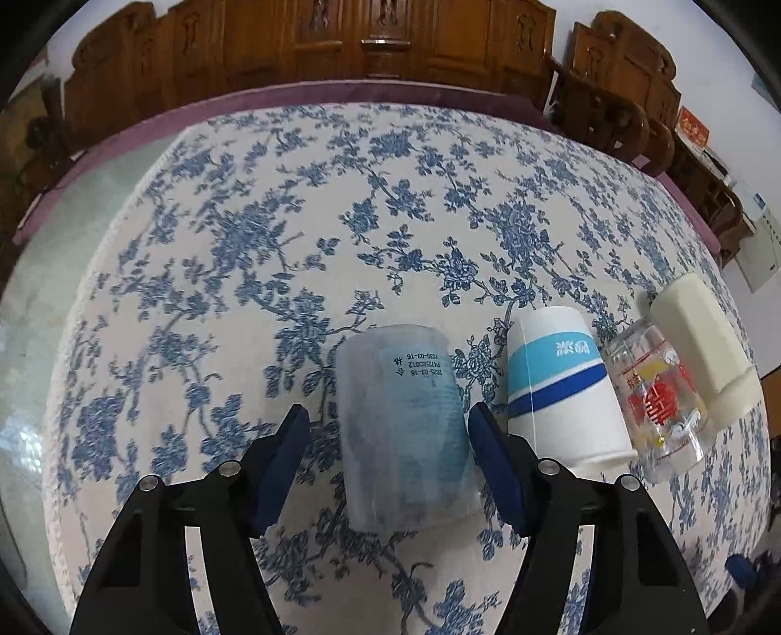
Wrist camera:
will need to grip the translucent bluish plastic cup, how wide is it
Something like 51 mm.
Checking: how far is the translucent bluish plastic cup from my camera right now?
I'd say 107 mm.
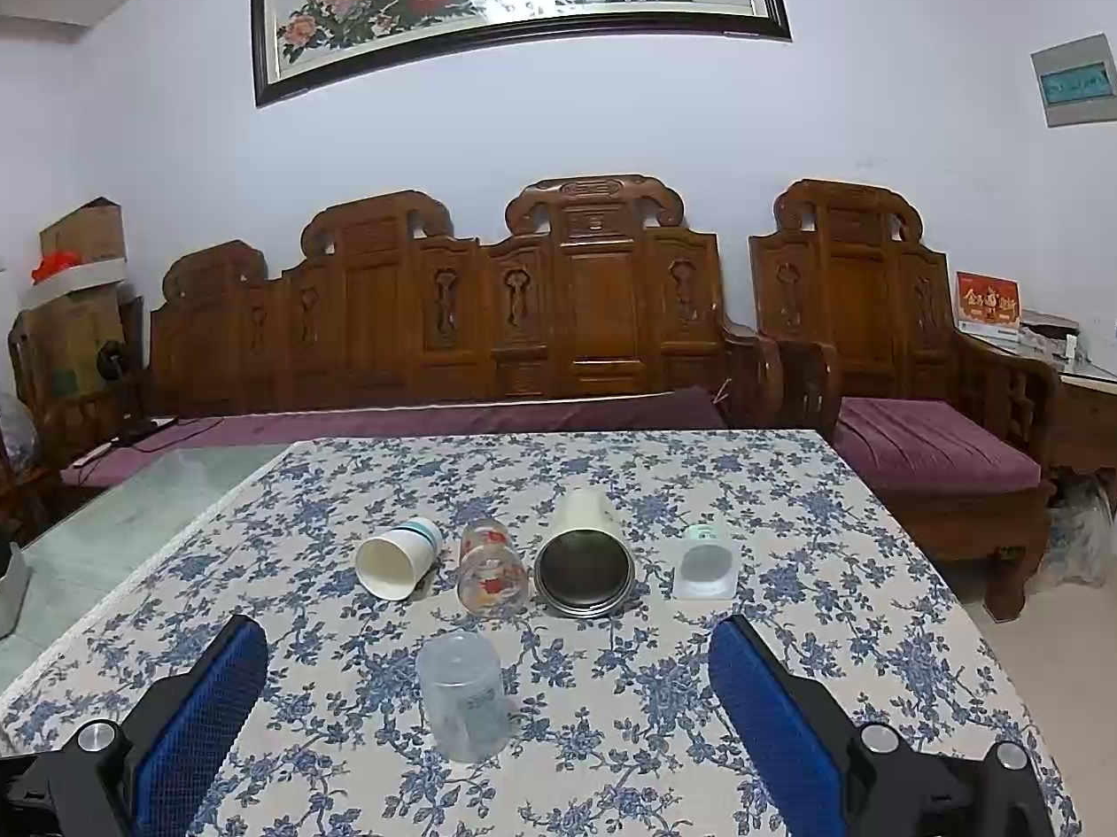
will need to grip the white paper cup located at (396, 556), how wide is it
Something like 63 mm.
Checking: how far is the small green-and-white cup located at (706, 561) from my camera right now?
I'd say 477 mm.
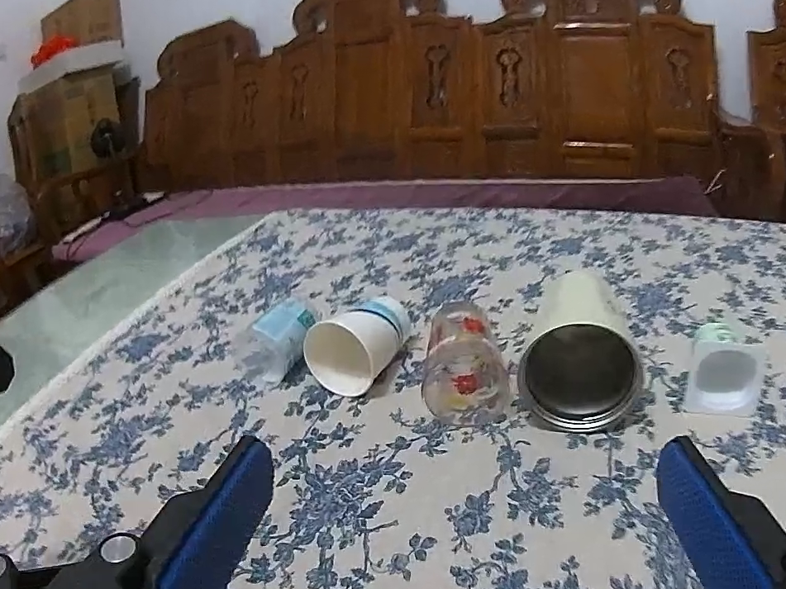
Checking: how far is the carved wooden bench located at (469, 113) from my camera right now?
I'd say 1413 mm.
